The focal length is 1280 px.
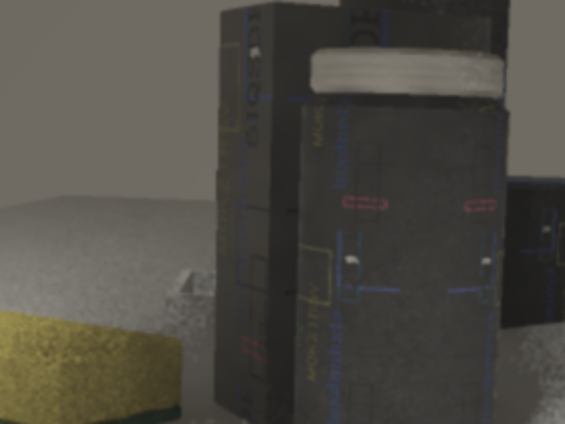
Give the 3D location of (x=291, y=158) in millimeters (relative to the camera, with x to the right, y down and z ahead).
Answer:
(4, -21, 519)

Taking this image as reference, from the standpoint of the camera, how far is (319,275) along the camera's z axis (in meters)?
0.45

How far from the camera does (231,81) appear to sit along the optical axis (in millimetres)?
554

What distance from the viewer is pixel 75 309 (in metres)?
0.85

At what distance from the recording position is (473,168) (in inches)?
17.39

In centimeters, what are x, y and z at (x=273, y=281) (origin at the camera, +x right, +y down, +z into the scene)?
(-0.4, 2.8, 52.0)

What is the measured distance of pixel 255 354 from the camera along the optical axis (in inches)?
20.92

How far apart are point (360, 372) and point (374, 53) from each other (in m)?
0.11

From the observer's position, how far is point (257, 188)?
1.733ft

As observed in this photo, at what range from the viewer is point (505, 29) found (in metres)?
0.65

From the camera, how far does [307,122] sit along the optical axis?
461 millimetres

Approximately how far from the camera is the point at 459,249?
442 millimetres

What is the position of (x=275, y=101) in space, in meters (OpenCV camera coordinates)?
(-0.003, -0.044, 0.514)
